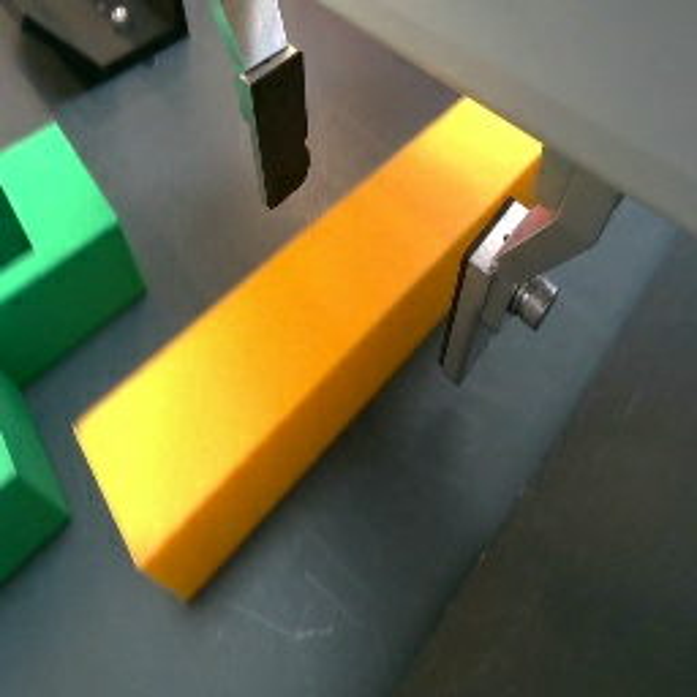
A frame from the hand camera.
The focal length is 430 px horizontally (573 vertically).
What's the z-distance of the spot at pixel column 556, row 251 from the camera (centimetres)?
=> 8.9 cm
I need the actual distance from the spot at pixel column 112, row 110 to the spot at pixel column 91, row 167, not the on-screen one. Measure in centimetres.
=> 3.6 cm
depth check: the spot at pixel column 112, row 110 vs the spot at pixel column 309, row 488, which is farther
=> the spot at pixel column 112, row 110
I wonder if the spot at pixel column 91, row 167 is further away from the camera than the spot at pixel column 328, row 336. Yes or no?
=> yes
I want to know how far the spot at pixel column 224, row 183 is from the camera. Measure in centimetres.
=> 20.7 cm
